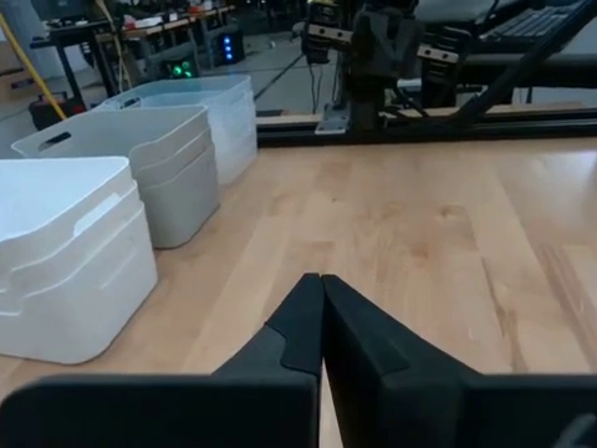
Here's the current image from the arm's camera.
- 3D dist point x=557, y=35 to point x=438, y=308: 0.476 metres.
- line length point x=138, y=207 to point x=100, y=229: 0.056 metres.
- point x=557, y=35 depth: 0.571 metres.
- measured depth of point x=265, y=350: 0.066 metres.
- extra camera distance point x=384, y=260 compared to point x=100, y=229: 0.085 metres.
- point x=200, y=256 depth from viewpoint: 0.442 metres.
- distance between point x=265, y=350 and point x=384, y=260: 0.344 metres.
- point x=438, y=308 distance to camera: 0.335 metres.
